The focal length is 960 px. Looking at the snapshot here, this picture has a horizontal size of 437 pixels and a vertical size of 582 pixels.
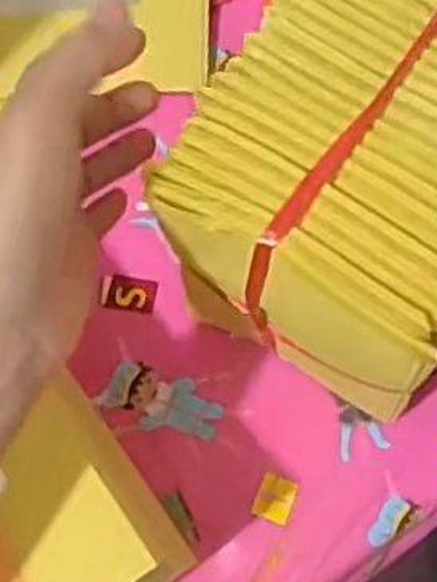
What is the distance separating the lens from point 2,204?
0.285 meters

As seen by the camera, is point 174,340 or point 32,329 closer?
point 32,329

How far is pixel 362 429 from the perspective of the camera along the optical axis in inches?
18.54

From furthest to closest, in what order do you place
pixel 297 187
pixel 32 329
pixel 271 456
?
pixel 271 456
pixel 297 187
pixel 32 329

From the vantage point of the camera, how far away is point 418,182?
330 mm

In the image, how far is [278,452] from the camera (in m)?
0.473

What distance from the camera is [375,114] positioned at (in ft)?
1.111

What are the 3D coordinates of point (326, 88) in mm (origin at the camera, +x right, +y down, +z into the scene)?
(39, -73, 343)

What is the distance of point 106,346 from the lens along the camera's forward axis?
48.8cm

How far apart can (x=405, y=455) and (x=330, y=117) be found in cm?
19.6

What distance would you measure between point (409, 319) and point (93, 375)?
214 millimetres

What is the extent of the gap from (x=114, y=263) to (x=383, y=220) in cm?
20.8

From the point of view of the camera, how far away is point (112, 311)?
493 millimetres

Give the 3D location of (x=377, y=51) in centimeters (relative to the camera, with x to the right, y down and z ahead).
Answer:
(5.7, -8.6, 34.3)

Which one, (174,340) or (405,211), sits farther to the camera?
(174,340)

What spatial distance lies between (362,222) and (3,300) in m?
0.122

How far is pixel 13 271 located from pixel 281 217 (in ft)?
0.307

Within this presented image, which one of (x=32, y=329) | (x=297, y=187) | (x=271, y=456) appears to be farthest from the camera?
(x=271, y=456)

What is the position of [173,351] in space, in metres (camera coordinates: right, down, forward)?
(-0.023, 0.030, 0.488)

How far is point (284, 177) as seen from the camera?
0.334 m

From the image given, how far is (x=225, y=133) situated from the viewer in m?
0.341

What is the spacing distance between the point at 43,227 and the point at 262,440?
21.9cm
